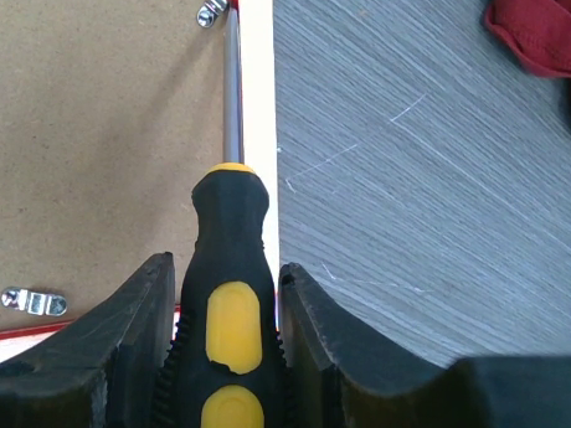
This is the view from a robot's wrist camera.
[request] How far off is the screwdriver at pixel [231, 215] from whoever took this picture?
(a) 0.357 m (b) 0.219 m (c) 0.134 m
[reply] (c) 0.134 m
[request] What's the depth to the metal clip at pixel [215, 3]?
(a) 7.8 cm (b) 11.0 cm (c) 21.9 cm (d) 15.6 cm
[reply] (c) 21.9 cm
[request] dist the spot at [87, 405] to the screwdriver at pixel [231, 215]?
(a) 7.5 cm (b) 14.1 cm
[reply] (a) 7.5 cm
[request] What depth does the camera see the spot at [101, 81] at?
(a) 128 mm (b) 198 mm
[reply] (b) 198 mm
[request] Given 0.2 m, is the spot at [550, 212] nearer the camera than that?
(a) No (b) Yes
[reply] (a) No
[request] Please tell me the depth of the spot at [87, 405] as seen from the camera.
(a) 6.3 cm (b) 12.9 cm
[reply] (a) 6.3 cm
